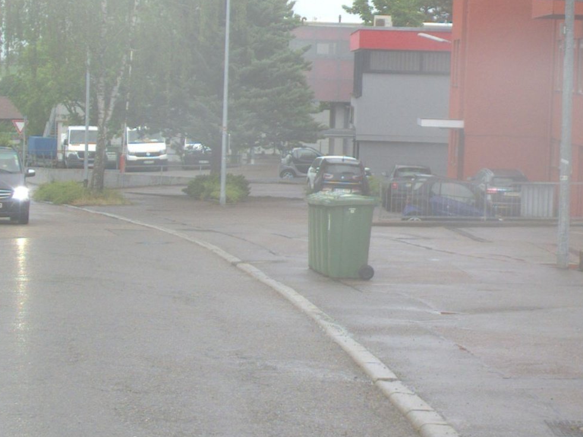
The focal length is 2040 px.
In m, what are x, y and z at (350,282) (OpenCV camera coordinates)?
(0.74, 0.81, 25.82)

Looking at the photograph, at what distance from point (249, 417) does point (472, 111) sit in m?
64.2

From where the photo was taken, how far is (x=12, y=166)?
49.7 metres

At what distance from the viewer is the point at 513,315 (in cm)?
1979

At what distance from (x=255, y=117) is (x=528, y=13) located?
35.0ft

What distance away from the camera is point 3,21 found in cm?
6662

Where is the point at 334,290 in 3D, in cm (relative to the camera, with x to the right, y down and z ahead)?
(50, 82, 2364)

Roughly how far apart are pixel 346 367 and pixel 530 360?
139cm

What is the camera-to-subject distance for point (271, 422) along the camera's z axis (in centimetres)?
1224

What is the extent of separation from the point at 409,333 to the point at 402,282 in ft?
25.1

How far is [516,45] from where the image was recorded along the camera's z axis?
7024cm

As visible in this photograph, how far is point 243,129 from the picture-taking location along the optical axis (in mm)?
62444

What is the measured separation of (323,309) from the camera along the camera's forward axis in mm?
21055

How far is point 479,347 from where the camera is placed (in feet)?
54.6

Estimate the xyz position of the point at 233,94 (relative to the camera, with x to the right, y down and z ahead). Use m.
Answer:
(-1.89, -4.01, 66.32)

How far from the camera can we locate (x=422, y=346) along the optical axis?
1668cm
